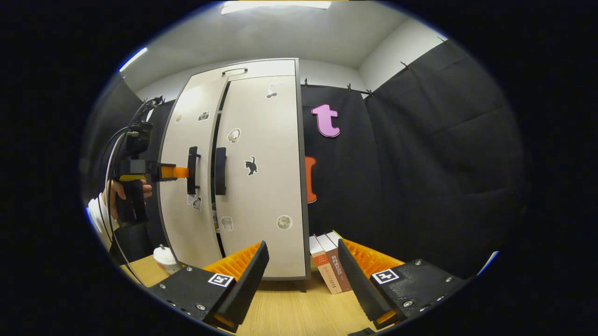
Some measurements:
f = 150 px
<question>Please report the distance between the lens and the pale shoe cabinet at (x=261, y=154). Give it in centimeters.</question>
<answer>In camera coordinates, the pale shoe cabinet at (x=261, y=154) has a depth of 39.9 centimeters.</answer>
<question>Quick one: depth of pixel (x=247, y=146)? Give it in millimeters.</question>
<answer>From the viewpoint of this photo, pixel (x=247, y=146) is 398 millimeters away.</answer>
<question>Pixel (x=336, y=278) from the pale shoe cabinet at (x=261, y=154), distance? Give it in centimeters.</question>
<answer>The pale shoe cabinet at (x=261, y=154) lies at a distance from pixel (x=336, y=278) of about 56.7 centimeters.</answer>
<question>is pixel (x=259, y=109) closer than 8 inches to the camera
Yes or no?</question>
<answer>no</answer>
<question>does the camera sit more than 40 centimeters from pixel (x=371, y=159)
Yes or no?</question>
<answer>yes</answer>
